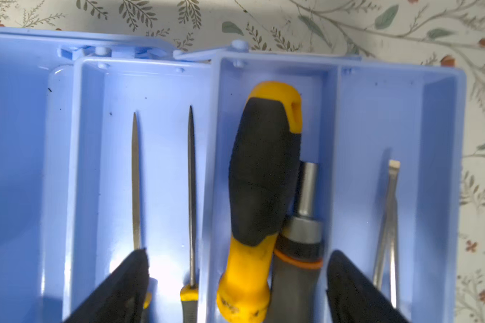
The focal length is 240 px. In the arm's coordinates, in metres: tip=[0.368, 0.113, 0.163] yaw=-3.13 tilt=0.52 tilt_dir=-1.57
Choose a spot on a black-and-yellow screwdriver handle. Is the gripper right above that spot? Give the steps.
Black-and-yellow screwdriver handle: at (189, 292)
Where the gripper would land: (235, 244)
Offset right in the image ≈ -0.030 m
Offset up in the image ≈ -0.049 m
Image right, in the arm's axes = (cos(yaw), sin(yaw)) = (cos(-3.13), sin(-3.13)) = (-1.000, -0.012)
Image up, in the arm's axes = (-sin(yaw), cos(yaw)) = (0.012, -1.000)
Move = offset right · image right + offset up · image up = -0.030 · (-1.000, -0.012) + (-0.049) · (0.012, -1.000) = (0.029, 0.049) m
Goal = tip + move = (0.368, 0.113) + (0.029, 0.049) = (0.397, 0.162) m
Length of the move = √(0.029² + 0.049²) = 0.057 m
Lined up (within 0.02 m)? 0.057 ≥ 0.02, so no
